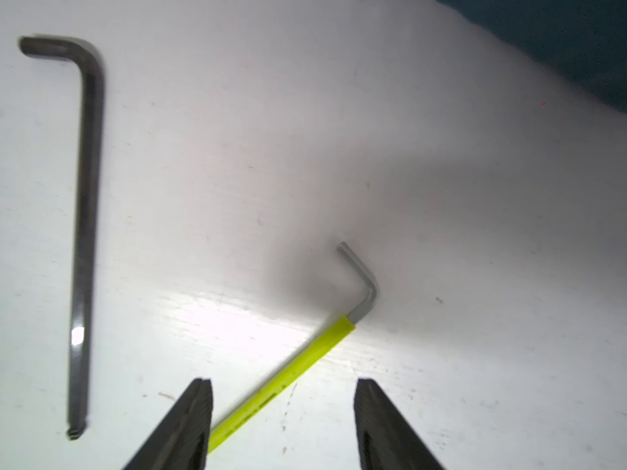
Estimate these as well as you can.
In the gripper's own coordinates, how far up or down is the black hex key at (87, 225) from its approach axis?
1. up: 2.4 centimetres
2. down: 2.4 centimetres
1
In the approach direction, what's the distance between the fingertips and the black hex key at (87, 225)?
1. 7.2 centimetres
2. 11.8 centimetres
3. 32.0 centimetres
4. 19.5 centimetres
1
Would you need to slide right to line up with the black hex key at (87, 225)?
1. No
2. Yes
1
